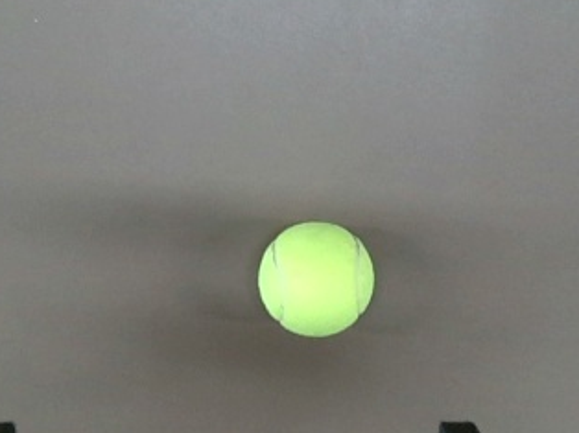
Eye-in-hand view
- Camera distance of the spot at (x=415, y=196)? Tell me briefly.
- The spot at (x=415, y=196) lies at roughly 431 mm from the camera.
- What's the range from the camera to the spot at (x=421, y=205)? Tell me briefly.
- The z-distance from the camera to the spot at (x=421, y=205) is 433 mm.
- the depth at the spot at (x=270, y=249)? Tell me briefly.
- In camera coordinates, the spot at (x=270, y=249) has a depth of 405 mm.
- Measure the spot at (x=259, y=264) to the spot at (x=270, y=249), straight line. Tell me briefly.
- The distance separating the spot at (x=259, y=264) and the spot at (x=270, y=249) is roughly 39 mm.
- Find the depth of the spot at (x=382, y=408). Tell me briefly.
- The depth of the spot at (x=382, y=408) is 462 mm.
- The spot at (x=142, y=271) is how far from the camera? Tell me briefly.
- In this image, the depth of the spot at (x=142, y=271) is roughly 443 mm.
